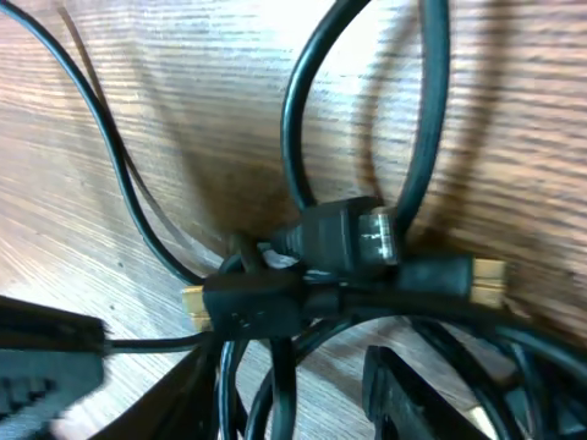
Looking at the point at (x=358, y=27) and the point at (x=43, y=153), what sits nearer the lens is the point at (x=358, y=27).
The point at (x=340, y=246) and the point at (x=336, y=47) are 6.1 cm apart.
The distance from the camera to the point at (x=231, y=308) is 8.5 cm.
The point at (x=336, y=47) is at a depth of 10.8 cm.
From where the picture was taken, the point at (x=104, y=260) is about 23.1 cm away.
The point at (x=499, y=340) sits 8.8 cm from the camera.
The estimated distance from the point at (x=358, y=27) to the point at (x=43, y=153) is 22.0 cm.
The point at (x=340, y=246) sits 7.8 cm from the camera.
